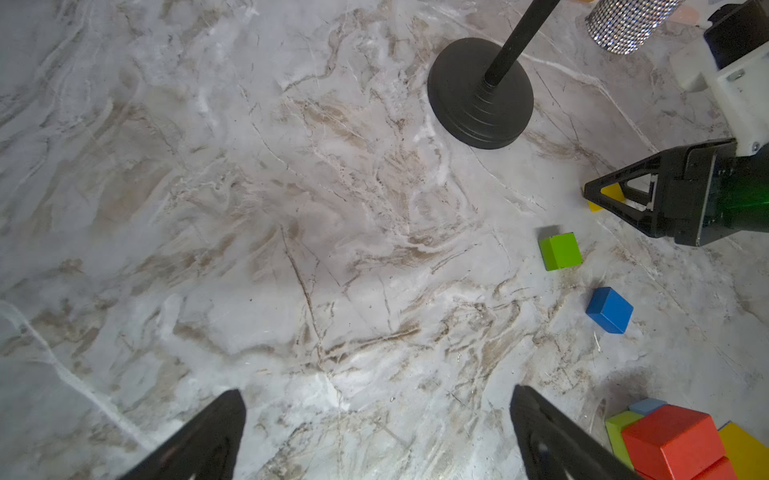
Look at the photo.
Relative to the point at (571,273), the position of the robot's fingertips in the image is lower.
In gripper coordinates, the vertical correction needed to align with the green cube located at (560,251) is 0.026 m down.
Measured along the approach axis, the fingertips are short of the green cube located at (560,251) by 0.165 m.
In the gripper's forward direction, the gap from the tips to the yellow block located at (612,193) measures 0.218 m.
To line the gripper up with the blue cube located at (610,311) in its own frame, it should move 0.218 m right and 0.071 m down.
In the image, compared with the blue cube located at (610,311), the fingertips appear lower.
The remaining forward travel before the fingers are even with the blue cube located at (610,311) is 0.139 m.
